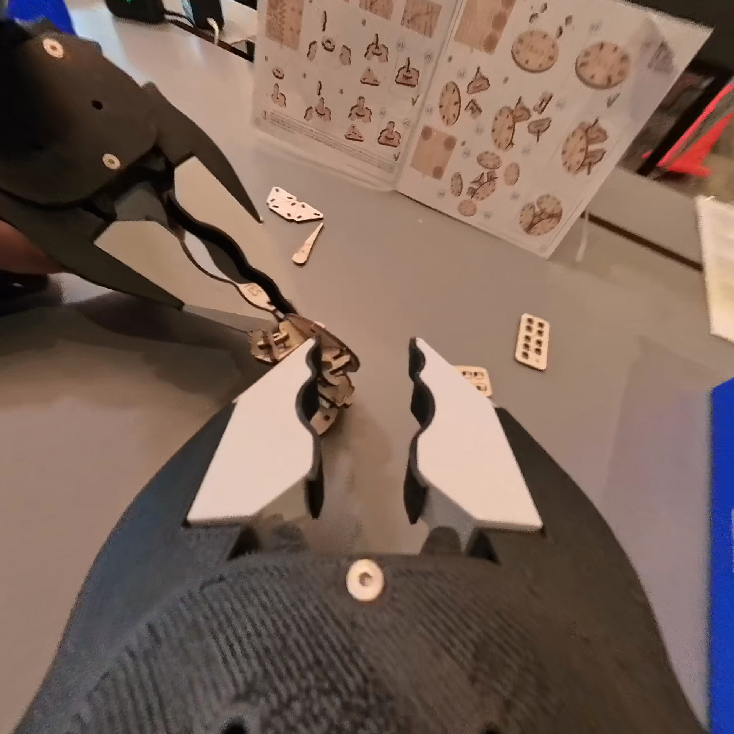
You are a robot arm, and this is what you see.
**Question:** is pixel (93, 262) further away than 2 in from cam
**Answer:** yes

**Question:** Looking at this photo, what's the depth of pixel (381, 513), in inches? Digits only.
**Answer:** 7.1

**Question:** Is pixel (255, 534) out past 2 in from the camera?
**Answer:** yes

